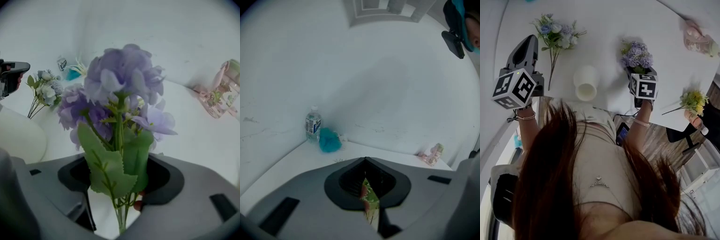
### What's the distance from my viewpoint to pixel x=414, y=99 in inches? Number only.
15.0

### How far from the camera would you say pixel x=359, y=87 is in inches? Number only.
15.7

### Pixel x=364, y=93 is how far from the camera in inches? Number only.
15.9

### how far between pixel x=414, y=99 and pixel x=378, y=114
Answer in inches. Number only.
10.4

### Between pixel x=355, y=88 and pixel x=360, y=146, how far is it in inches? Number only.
14.3

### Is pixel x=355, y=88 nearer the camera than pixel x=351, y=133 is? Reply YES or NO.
YES

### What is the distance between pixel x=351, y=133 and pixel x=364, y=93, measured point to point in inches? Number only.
10.4

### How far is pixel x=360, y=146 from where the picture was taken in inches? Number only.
17.6

